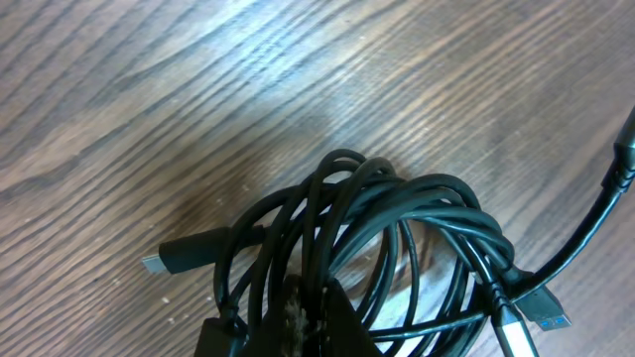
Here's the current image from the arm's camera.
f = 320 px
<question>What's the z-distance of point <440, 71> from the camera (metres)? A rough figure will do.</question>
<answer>Around 0.15 m.</answer>
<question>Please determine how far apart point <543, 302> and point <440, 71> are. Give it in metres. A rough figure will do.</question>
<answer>Around 0.11 m.</answer>
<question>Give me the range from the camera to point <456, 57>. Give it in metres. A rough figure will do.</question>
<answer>Around 0.15 m.</answer>
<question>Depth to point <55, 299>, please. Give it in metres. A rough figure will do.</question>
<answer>Around 0.14 m.</answer>
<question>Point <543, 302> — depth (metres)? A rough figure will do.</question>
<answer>Around 0.13 m.</answer>
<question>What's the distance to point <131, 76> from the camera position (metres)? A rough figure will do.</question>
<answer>Around 0.13 m.</answer>
